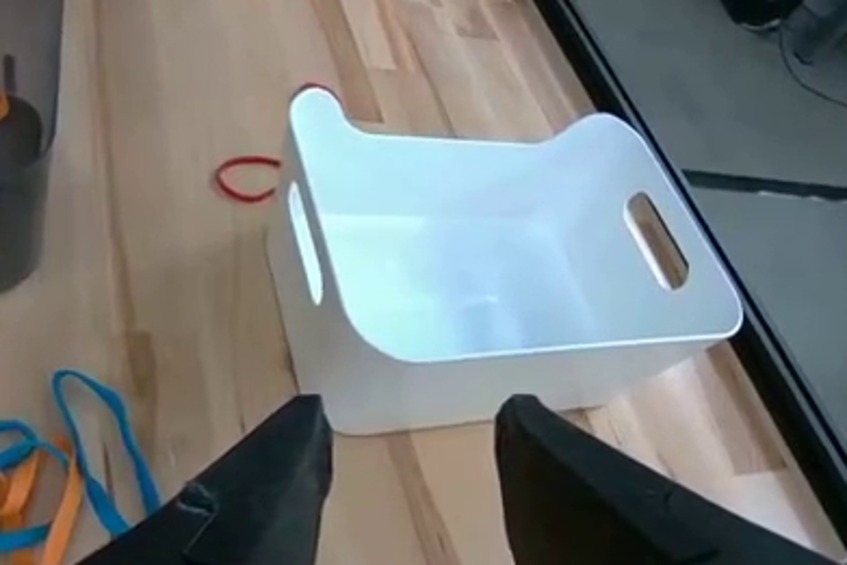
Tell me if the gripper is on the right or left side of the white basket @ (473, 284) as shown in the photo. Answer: left
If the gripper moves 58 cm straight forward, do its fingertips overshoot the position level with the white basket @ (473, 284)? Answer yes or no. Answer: yes
